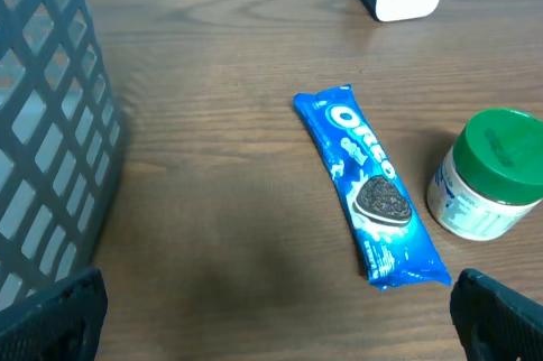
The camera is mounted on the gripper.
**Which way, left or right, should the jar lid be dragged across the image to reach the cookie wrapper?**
Left

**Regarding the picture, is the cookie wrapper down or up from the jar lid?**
Down

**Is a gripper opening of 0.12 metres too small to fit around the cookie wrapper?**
No

